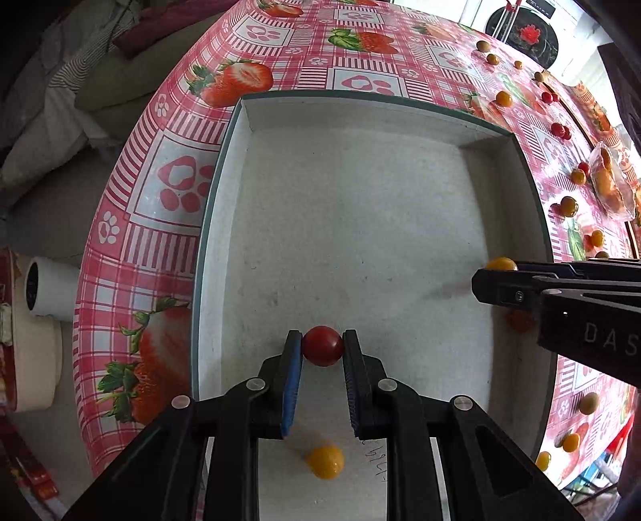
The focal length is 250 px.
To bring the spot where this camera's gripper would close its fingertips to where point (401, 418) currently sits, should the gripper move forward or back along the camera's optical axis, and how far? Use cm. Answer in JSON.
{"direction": "back", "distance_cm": 6.9}

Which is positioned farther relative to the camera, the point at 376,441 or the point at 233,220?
the point at 233,220

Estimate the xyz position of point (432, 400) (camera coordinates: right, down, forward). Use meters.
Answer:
(0.039, 0.045, 0.074)

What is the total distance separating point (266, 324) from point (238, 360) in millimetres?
27

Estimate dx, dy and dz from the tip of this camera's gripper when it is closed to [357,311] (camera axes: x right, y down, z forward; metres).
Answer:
(0.020, -0.014, 0.004)

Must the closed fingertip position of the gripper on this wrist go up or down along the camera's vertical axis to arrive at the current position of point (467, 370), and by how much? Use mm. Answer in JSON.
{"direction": "down", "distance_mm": 26}

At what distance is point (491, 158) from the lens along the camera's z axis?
159mm

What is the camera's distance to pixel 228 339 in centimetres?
13.1

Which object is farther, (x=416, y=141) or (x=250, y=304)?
(x=416, y=141)

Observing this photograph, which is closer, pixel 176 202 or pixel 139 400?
pixel 139 400

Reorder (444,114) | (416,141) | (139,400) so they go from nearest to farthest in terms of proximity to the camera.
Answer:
(139,400), (444,114), (416,141)

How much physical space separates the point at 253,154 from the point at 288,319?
11.6 centimetres

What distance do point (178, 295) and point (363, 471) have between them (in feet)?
0.516

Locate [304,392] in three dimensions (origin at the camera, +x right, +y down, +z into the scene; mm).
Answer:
(-10, 66, 125)

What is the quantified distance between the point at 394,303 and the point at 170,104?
20.9 cm

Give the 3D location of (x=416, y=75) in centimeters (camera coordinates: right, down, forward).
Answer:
(10.0, -21.2, 18.8)

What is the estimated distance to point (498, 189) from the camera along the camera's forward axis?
0.155m

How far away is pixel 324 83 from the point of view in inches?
7.03

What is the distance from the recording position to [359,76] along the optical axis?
0.600 ft

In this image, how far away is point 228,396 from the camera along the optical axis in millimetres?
71

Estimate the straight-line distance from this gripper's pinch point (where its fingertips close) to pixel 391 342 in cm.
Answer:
3.9

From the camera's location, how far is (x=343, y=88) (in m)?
0.178

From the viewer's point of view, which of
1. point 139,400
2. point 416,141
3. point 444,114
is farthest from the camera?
point 416,141

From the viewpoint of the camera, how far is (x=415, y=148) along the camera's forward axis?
0.522 feet

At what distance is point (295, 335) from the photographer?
0.384 ft

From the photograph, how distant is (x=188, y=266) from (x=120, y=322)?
0.057 m

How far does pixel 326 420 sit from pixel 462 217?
0.511ft
